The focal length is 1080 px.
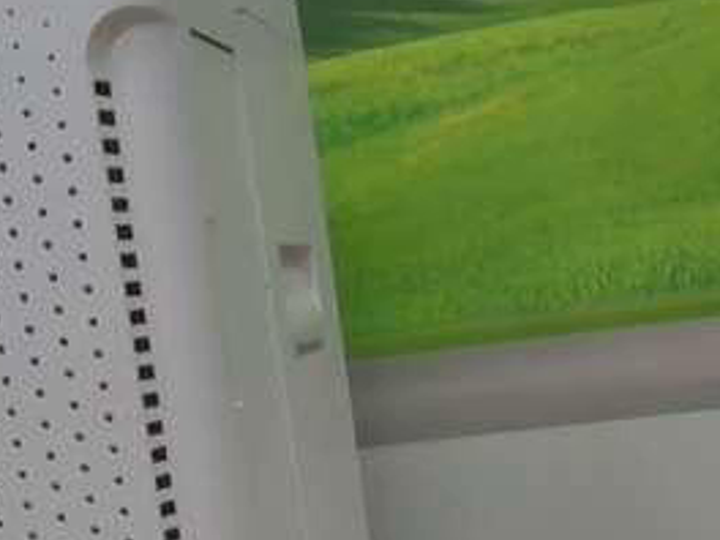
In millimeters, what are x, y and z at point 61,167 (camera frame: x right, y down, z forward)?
(-142, -47, 558)

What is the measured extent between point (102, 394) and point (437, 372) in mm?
494

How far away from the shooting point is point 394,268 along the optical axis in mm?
1015

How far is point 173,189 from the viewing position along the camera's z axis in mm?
571

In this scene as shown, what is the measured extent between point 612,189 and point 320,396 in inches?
14.86

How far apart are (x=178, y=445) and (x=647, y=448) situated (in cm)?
54.1

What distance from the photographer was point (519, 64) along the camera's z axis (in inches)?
38.73

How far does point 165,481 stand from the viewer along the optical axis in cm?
56.6

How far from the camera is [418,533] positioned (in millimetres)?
1017

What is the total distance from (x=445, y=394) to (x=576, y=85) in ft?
1.002

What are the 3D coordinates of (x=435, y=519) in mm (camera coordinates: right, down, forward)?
(71, 239, 1012)

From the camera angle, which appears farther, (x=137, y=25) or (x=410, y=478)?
(x=410, y=478)

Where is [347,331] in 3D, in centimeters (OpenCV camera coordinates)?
(-1.0, 6.0, 102.6)

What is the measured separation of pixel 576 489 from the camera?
3.212ft

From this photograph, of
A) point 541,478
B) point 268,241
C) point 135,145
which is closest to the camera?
point 135,145

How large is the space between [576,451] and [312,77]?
1.383ft

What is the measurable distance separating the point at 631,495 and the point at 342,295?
32.8cm

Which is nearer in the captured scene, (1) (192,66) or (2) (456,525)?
(1) (192,66)

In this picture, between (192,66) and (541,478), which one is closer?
(192,66)

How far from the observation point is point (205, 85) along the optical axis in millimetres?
618

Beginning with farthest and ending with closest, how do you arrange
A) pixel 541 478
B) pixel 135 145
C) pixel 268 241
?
pixel 541 478 > pixel 268 241 > pixel 135 145

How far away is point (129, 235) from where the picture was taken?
565 millimetres

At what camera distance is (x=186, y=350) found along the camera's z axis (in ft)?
1.860
